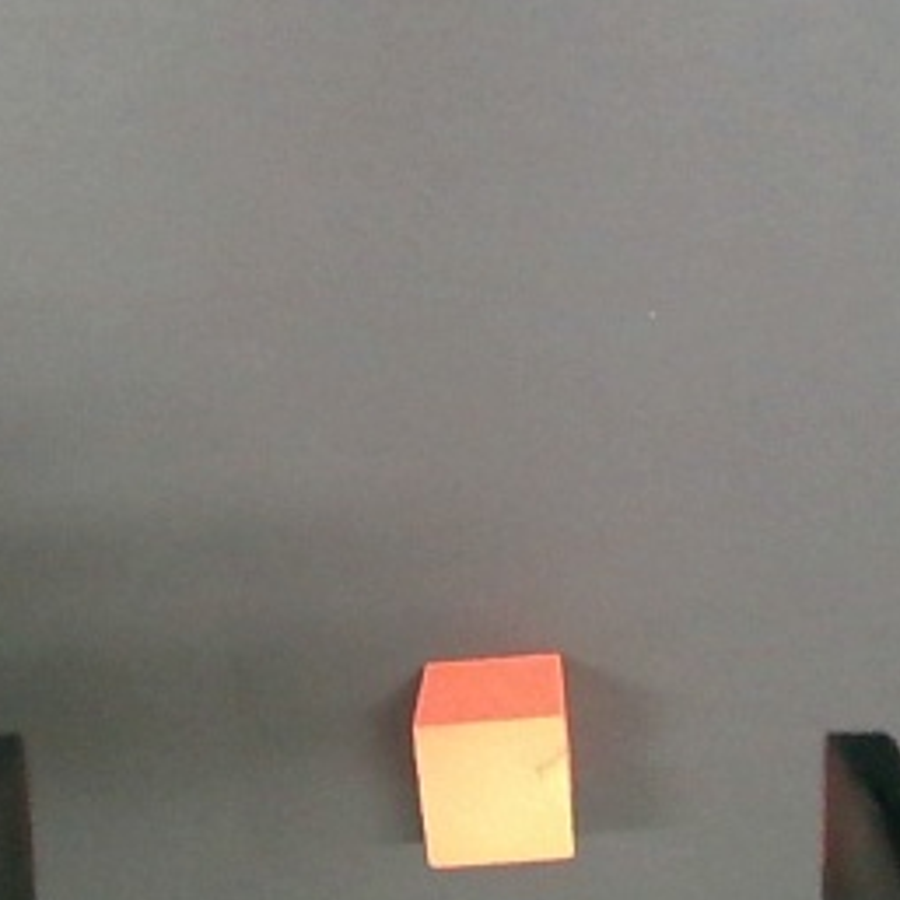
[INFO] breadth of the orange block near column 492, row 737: 0.061 meters
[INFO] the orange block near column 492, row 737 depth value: 0.547 meters
